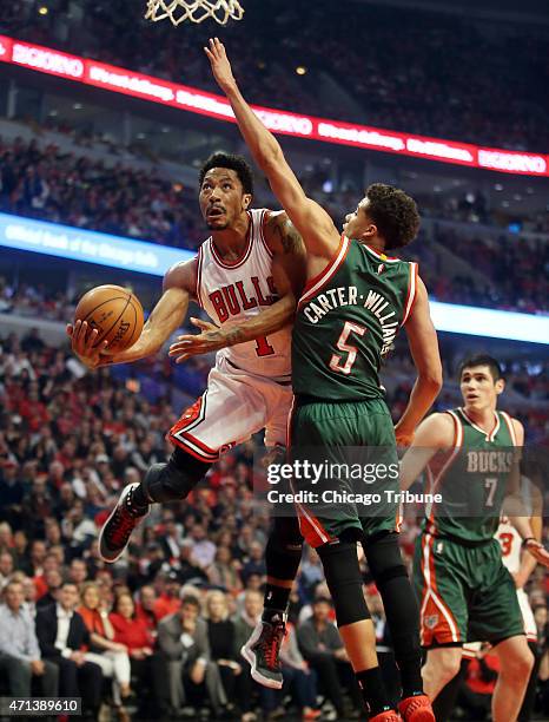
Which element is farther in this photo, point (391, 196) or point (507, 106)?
point (507, 106)

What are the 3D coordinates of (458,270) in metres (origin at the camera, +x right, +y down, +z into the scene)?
(5.01, -2.45, 27.94)

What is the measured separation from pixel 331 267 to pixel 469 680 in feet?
24.3

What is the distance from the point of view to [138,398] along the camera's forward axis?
734 inches

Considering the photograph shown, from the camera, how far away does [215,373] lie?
5441 millimetres

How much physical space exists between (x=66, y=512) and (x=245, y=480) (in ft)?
14.9

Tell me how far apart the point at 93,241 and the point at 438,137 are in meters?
13.5

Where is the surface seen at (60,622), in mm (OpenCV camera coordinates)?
(-1968, 2401, 9453)

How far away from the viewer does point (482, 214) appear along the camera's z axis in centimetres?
3022

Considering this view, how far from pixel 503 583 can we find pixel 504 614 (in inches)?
7.7

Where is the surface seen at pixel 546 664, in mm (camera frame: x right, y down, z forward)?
(2912, 3253, 11016)

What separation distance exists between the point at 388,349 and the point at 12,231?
51.2 ft

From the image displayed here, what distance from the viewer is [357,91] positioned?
100 ft

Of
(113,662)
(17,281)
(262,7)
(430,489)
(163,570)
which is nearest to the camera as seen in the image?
(430,489)

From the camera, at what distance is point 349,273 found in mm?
4648

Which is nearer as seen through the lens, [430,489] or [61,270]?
[430,489]

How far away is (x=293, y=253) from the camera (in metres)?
4.98

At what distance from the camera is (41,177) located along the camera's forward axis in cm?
2103

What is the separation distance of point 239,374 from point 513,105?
28.4m

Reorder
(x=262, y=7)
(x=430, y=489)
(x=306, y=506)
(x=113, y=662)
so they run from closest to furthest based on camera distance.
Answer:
(x=306, y=506), (x=430, y=489), (x=113, y=662), (x=262, y=7)

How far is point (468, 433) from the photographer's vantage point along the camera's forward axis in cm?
618

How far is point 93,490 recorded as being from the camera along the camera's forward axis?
13.3m

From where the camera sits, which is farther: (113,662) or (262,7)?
(262,7)
